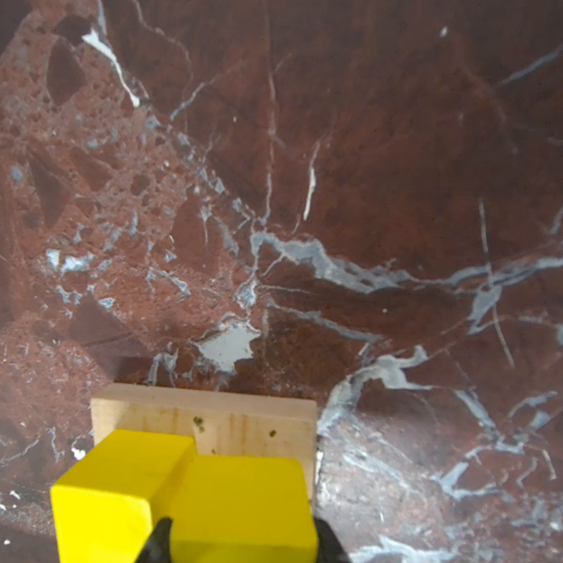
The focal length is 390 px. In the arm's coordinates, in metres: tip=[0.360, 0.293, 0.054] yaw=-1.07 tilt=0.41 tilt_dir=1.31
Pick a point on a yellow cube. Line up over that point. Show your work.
Yellow cube: at (240, 499)
Spot straight below the gripper: (232, 536)
Gap right in the picture ≈ 0.003 m
Gap up in the picture ≈ 0.011 m
Picture right, in the arm's axes = (cos(yaw), sin(yaw)) = (cos(-1.07), sin(-1.07)) = (0.480, -0.877)
Picture up, in the arm's axes = (-sin(yaw), cos(yaw)) = (0.877, 0.480)
Move = gap right × picture right + gap up × picture up = 0.003 × (0.480, -0.877) + 0.011 × (0.877, 0.480) = (0.011, 0.003) m
New position = tip + move = (0.360, 0.293) + (0.011, 0.003) = (0.371, 0.296) m
Length of the move = √(0.011² + 0.003²) = 0.011 m
Lined up to begin with (within 0.02 m)? 0.011 < 0.02, so yes
